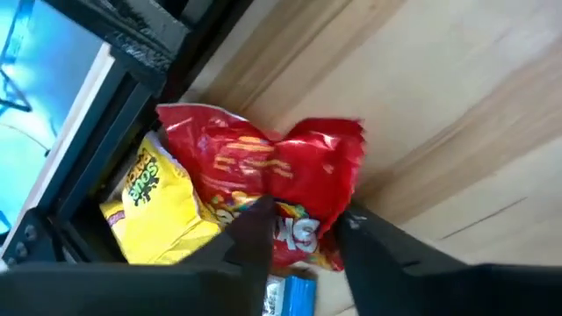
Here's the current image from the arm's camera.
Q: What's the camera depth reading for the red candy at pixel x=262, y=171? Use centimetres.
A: About 9.4 centimetres from the camera.
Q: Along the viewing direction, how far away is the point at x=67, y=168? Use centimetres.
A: It's about 12.9 centimetres away.
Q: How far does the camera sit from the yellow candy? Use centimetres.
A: Looks like 11.2 centimetres.
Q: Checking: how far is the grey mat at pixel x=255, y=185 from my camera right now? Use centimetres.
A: No grey mat in view, so I can't say.
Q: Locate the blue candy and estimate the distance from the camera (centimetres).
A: x=290, y=294, 11.4 centimetres
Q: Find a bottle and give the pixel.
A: I can't tell, because I don't see any bottle.
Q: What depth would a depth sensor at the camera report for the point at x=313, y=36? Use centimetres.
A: Estimated at 8.7 centimetres.
